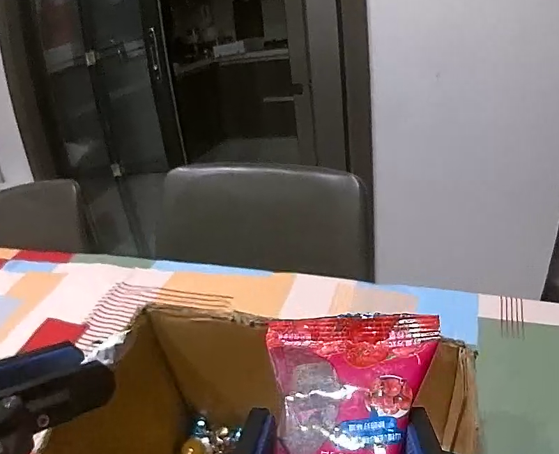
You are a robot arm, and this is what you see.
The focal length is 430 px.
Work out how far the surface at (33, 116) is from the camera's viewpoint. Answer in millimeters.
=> 1741
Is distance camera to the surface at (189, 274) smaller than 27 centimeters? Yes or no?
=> no
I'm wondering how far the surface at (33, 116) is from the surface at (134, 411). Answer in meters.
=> 1.919
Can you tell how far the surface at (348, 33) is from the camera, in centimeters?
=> 111.0
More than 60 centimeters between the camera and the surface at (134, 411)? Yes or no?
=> no
